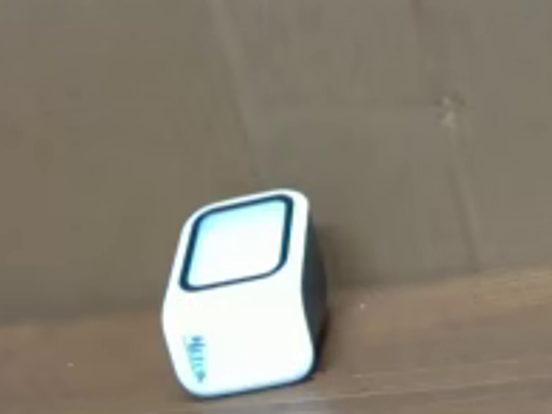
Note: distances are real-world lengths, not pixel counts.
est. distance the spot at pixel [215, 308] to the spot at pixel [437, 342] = 13.8 centimetres
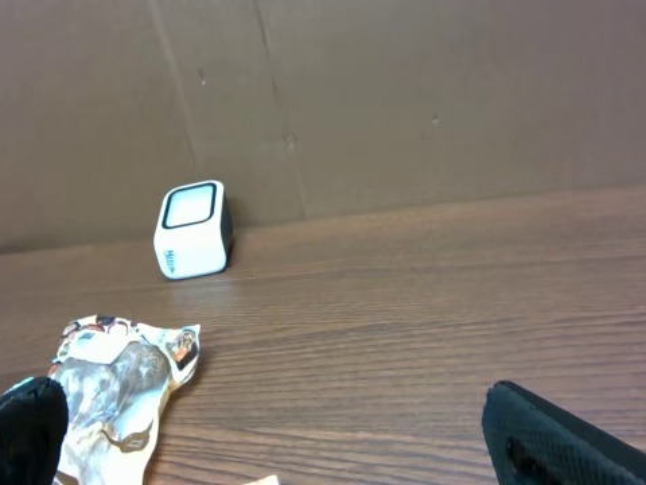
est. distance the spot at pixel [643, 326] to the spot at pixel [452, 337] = 13.6 centimetres
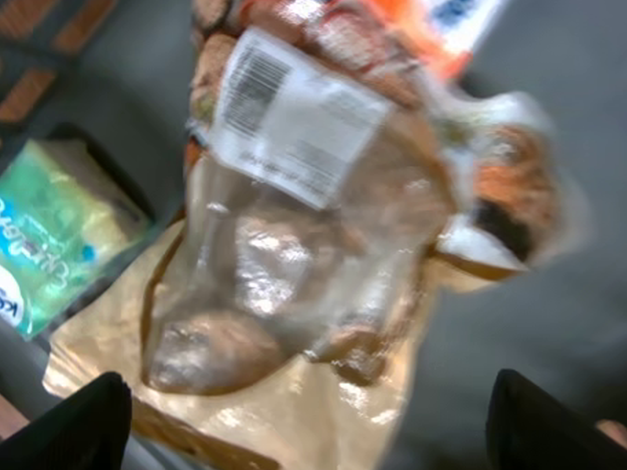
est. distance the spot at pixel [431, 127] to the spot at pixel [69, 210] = 13.0 centimetres
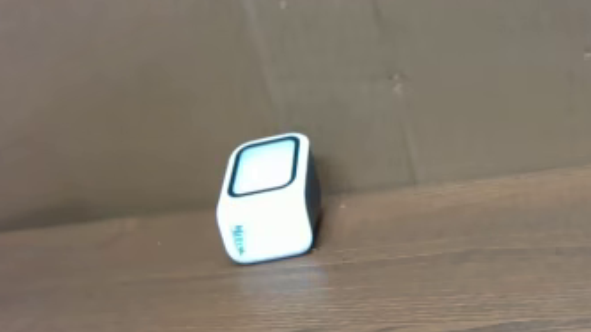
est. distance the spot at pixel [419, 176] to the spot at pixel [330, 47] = 17.2 centimetres
